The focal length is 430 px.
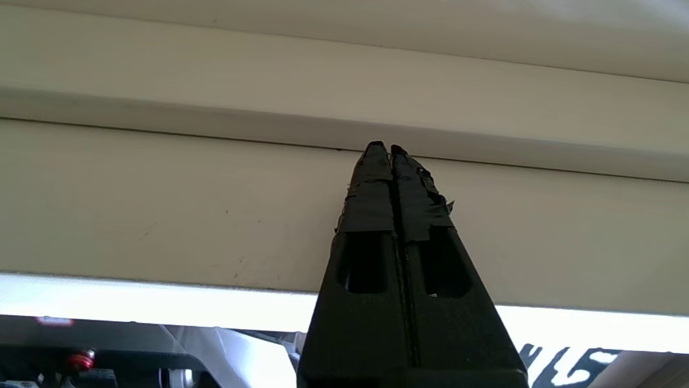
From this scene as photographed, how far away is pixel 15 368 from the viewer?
18.57 inches

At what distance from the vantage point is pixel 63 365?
1.553 feet

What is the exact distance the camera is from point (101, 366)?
0.488m

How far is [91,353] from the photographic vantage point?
0.468 metres

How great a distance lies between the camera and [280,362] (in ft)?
1.623

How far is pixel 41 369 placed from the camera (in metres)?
0.475
